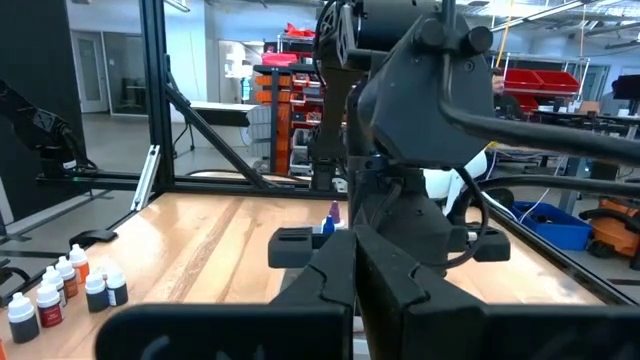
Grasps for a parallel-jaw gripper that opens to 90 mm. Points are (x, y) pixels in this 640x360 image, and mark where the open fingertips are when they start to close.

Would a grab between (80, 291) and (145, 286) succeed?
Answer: Yes

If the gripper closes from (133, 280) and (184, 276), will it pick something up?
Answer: No

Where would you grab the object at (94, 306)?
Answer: [[76, 302], [136, 286]]

